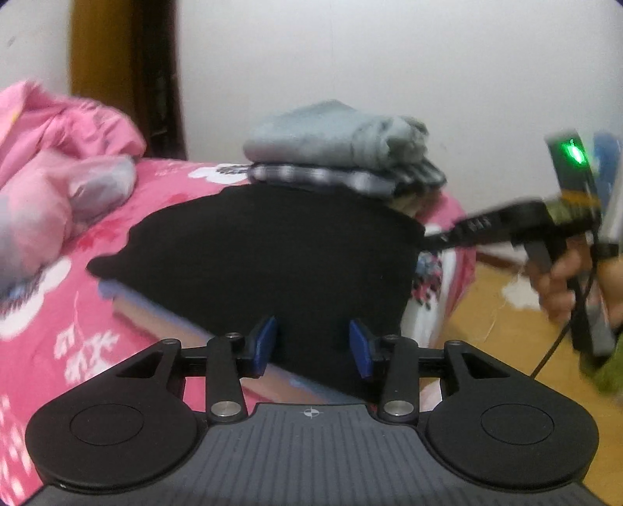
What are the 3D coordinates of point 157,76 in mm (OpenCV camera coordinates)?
(-1328, -1548, 1892)

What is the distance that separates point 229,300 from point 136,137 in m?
0.914

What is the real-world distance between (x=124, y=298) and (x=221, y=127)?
1.615 metres

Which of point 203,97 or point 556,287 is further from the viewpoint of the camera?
point 203,97

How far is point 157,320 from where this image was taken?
0.204m

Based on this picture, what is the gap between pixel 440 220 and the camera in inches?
16.98

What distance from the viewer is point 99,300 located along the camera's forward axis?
0.280 meters

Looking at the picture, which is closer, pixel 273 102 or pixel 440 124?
pixel 440 124

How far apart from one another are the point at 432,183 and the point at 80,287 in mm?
527

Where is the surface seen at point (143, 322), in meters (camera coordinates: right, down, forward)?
(-0.148, 0.056, 0.221)

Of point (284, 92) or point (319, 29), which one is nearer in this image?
point (319, 29)

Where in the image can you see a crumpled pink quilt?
(55, 164)

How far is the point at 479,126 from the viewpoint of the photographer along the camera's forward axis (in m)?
0.920

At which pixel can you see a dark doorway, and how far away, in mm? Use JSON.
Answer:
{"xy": [156, 78], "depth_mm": 1919}

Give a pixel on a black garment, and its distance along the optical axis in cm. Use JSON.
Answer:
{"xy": [273, 253], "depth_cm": 21.6}

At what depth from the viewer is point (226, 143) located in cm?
160.4

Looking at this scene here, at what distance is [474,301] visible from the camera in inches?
41.16

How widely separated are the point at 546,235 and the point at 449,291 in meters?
0.175

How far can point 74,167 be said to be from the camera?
428 millimetres

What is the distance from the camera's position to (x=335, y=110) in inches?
18.10
